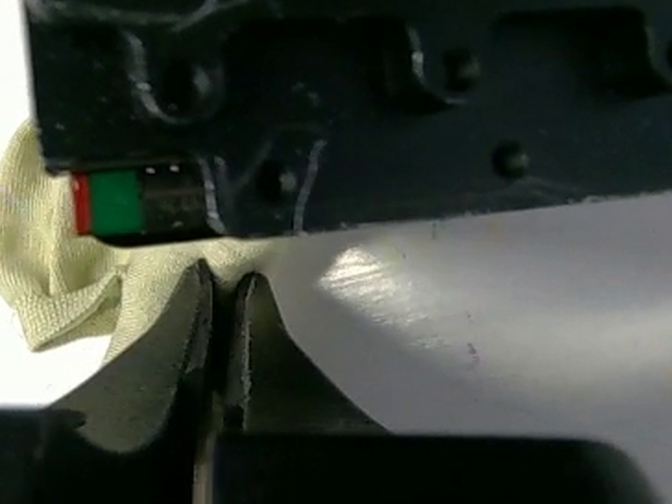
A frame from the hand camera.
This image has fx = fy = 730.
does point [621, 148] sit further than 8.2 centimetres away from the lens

No

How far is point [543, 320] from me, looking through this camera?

It's 15.0 centimetres away.

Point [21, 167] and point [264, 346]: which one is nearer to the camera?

Point [264, 346] is closest.

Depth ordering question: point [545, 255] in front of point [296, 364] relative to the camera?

No

